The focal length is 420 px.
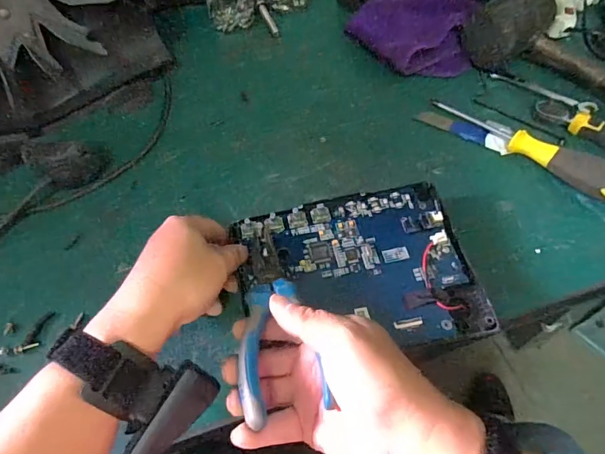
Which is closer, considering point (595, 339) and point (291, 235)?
point (291, 235)

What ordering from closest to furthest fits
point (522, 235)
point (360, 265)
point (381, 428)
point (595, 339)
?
point (381, 428) < point (360, 265) < point (522, 235) < point (595, 339)

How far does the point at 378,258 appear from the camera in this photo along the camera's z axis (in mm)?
351

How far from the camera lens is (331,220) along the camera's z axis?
370 mm

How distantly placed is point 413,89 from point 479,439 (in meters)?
0.380

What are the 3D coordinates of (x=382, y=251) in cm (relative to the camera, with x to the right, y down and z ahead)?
(6.6, 2.0, 35.4)

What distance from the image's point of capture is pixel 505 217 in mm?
407

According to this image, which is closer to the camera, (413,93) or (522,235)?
(522,235)

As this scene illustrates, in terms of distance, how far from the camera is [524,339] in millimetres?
1138

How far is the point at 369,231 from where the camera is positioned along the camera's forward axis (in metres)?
0.365

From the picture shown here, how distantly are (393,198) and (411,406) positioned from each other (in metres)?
0.198

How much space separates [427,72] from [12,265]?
47.8 cm

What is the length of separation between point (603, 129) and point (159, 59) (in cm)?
48.5

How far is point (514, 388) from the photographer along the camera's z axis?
44.40 inches

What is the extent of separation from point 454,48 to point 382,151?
167 mm

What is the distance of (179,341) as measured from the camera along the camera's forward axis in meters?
0.334

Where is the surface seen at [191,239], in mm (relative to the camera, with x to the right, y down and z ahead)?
(-77, 8, 291)

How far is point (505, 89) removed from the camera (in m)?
0.489

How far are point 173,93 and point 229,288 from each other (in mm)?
281

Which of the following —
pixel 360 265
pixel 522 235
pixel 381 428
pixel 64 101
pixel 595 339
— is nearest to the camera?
pixel 381 428

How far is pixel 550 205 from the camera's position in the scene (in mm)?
412

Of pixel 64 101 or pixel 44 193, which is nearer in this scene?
pixel 44 193

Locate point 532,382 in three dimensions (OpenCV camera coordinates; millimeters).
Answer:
(582, 395, 1121)
